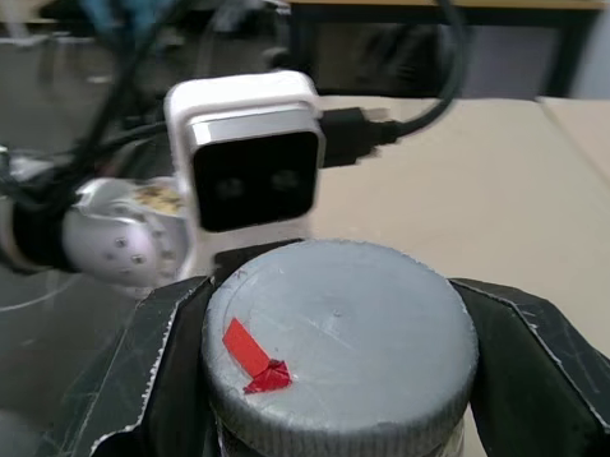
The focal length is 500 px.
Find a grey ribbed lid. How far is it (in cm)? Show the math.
Position in the image: (370, 331)
Edges: (203, 356), (476, 356)
Apparent size = 476 − 203 = 273 px
Actual size ≈ 4.4 cm
Distance = focal length × actual size / apparent size = 500 × 4.4 / 273 = 8.1 cm
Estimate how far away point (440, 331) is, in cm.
8.4
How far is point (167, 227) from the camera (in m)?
0.278
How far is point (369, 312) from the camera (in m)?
0.087
